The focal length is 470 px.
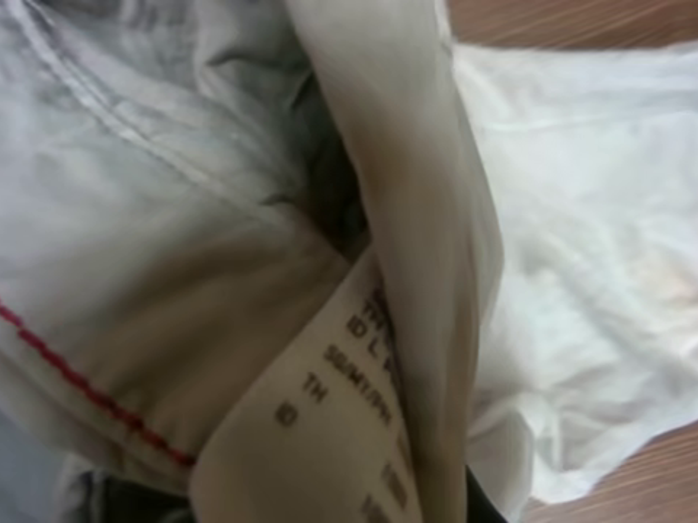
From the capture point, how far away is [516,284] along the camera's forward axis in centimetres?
33.6

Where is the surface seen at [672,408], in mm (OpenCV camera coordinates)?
(238, 109, 324)

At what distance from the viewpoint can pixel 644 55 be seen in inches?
13.07

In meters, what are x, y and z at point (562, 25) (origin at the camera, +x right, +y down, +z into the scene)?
(0.159, -0.177, 0.338)

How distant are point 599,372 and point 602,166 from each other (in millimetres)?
153

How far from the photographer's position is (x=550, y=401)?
13.03 inches

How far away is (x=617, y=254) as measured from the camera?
0.33 m

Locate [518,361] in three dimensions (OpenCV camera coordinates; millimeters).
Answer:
(122, 72, 330)

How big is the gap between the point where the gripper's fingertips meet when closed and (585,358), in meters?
0.29

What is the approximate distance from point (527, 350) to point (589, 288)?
0.07 m

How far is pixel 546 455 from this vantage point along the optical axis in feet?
1.06

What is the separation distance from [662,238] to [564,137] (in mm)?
105

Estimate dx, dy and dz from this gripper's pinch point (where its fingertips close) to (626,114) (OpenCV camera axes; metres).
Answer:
(0.199, -0.144, 0.238)

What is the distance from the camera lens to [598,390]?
1.087 ft

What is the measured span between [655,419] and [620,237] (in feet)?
0.45

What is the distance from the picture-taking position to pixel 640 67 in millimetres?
332

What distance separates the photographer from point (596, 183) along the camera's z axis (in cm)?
33.5

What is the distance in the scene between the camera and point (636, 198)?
0.33m

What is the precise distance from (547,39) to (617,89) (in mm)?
64

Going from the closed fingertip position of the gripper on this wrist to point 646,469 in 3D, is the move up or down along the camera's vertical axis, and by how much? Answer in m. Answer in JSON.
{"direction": "down", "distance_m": 0.121}
